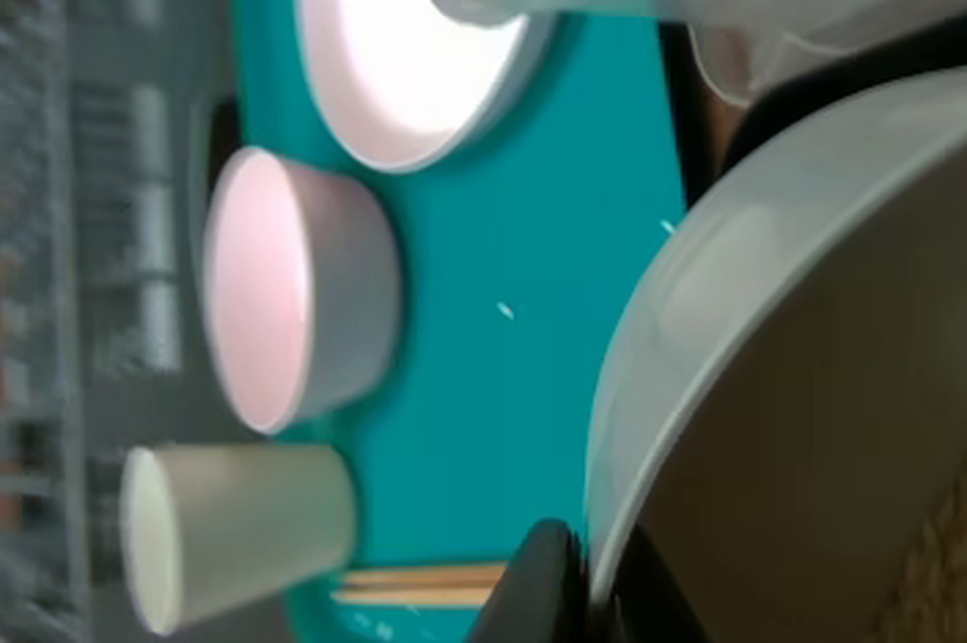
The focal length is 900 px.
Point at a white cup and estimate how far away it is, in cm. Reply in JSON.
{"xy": [237, 509], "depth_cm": 36.5}
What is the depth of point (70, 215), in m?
0.441
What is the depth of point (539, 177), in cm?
30.7
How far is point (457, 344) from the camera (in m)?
0.348
